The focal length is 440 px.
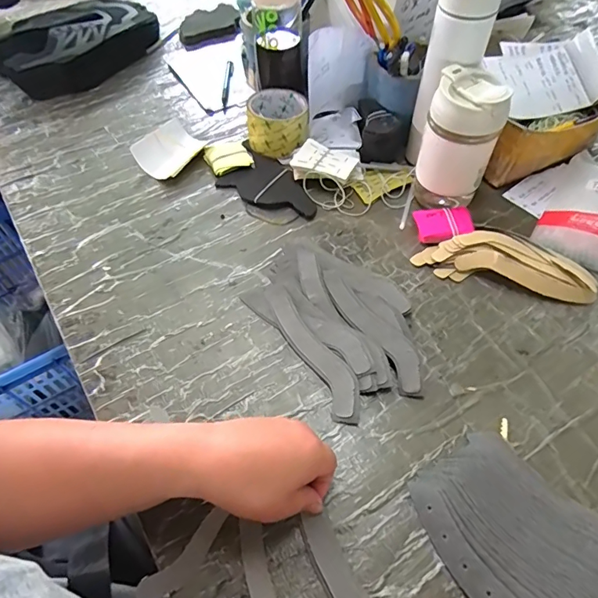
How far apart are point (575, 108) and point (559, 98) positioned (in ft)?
0.081

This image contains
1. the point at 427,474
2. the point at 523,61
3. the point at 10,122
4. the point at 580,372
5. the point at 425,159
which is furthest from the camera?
the point at 10,122

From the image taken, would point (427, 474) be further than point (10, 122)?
No

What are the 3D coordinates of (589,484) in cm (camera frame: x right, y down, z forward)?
(25.4, 16.2, 38.5)

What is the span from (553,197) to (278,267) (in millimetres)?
375

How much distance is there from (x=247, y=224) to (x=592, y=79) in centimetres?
50.9

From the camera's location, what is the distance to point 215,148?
2.096 ft

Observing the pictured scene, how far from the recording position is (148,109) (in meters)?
0.727

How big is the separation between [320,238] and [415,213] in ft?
0.414

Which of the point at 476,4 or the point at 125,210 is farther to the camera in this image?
the point at 125,210

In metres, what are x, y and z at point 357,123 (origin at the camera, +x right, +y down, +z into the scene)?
(0.085, -0.254, 0.639)

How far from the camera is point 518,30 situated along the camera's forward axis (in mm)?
693

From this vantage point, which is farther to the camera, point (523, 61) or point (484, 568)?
point (523, 61)

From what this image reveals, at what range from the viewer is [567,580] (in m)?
0.322

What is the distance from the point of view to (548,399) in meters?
0.429

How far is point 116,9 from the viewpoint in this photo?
2.573ft

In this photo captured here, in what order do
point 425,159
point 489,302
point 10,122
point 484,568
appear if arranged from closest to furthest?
point 484,568
point 489,302
point 425,159
point 10,122

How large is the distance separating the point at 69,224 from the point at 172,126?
208 mm

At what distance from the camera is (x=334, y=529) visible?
362 mm

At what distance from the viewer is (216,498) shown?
0.307m

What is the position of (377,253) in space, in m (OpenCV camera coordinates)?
(0.096, -0.056, 0.541)

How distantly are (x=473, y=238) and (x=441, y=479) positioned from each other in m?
0.281

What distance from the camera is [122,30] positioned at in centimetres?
77.3
